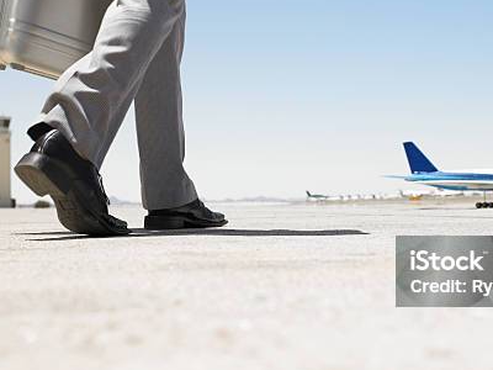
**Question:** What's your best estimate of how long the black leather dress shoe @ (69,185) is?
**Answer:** approximately 27 centimetres

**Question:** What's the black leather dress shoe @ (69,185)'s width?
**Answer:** approximately 12 centimetres

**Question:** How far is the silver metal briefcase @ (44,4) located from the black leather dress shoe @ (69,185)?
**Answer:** approximately 54 centimetres

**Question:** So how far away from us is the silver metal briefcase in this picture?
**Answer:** approximately 260 centimetres

